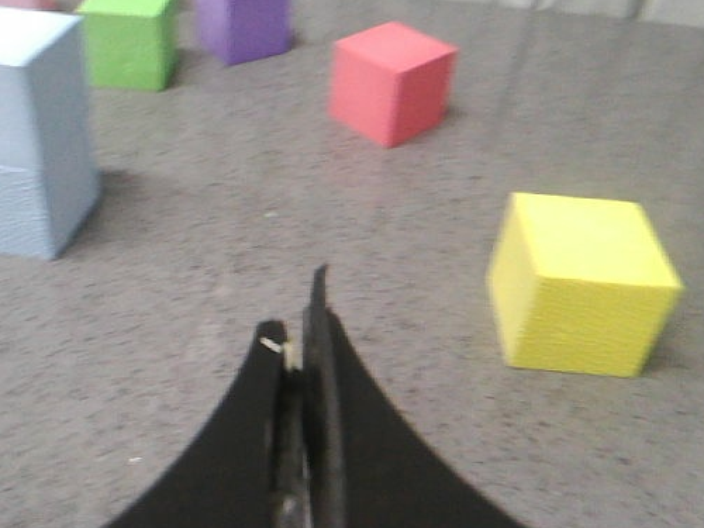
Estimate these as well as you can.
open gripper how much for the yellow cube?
9.7 centimetres.
